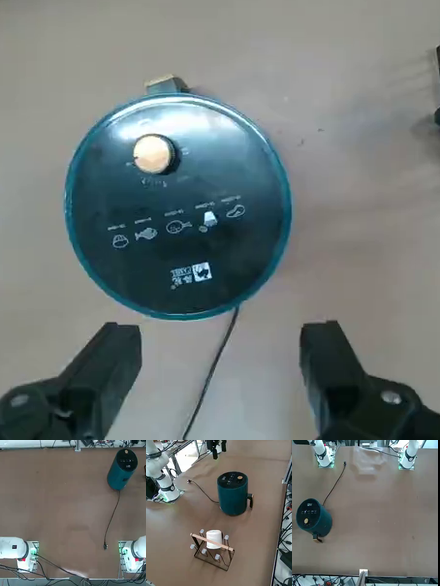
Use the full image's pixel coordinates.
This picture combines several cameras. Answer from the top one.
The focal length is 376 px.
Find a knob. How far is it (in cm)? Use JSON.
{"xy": [152, 154], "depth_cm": 31.4}
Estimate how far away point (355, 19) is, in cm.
55.0
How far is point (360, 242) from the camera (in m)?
0.599
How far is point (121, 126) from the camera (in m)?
0.332
